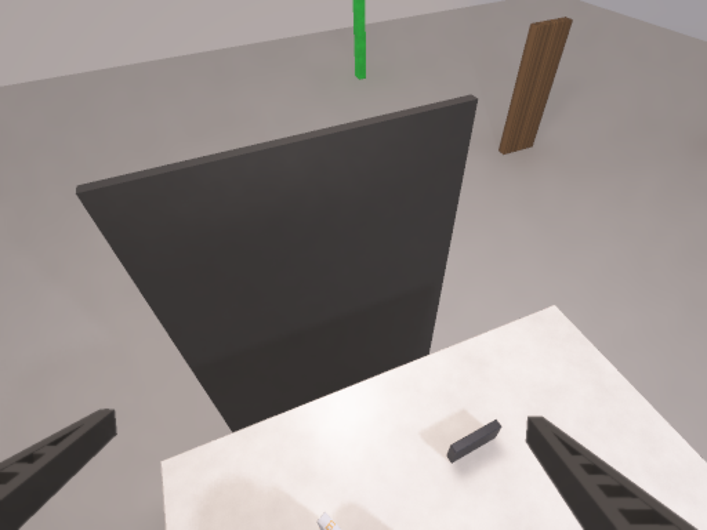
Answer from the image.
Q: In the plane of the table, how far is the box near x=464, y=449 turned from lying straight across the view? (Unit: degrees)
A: 26
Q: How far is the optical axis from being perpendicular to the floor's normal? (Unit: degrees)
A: 47
